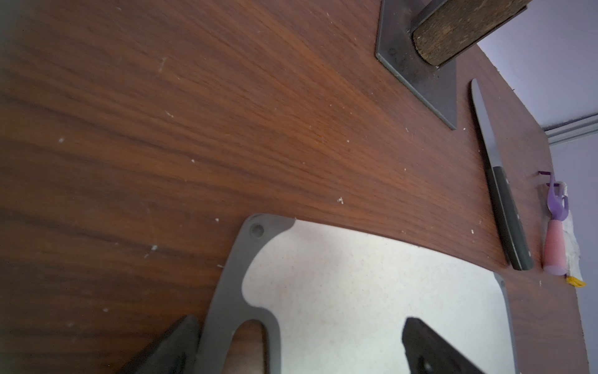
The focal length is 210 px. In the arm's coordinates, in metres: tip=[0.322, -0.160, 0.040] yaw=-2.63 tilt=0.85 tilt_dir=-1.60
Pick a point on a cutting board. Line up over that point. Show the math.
Cutting board: at (331, 285)
Spot straight below the gripper: (278, 307)
Offset right in the image ≈ 0.037 m
Offset up in the image ≈ 0.008 m
Image right, in the arm's axes = (cos(yaw), sin(yaw)) = (cos(-2.63), sin(-2.63)) = (-0.872, -0.490)
Image up, in the arm's axes = (-sin(yaw), cos(yaw)) = (0.490, -0.872)
Move = offset right × image right + offset up × image up = 0.037 × (-0.872, -0.490) + 0.008 × (0.490, -0.872) = (-0.028, -0.025) m
Target = tip + move = (0.322, -0.160) + (-0.028, -0.025) = (0.294, -0.185) m
Length of the move = √((-0.028)² + (-0.025)²) = 0.038 m
Lined up to begin with (within 0.02 m)? 0.038 ≥ 0.02, so no
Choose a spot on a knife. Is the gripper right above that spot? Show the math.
Knife: at (511, 234)
Spot straight below the gripper: (278, 307)
Offset right in the image ≈ 0.321 m
Offset up in the image ≈ 0.048 m
Image right, in the arm's axes = (cos(yaw), sin(yaw)) = (cos(-2.63), sin(-2.63)) = (-0.872, -0.490)
Image up, in the arm's axes = (-sin(yaw), cos(yaw)) = (0.490, -0.872)
Move = offset right × image right + offset up × image up = 0.321 × (-0.872, -0.490) + 0.048 × (0.490, -0.872) = (-0.256, -0.199) m
Target = tip + move = (0.322, -0.160) + (-0.256, -0.199) = (0.066, -0.359) m
Length of the move = √((-0.256)² + (-0.199)²) = 0.324 m
Lined up (within 0.02 m)? 0.324 ≥ 0.02, so no
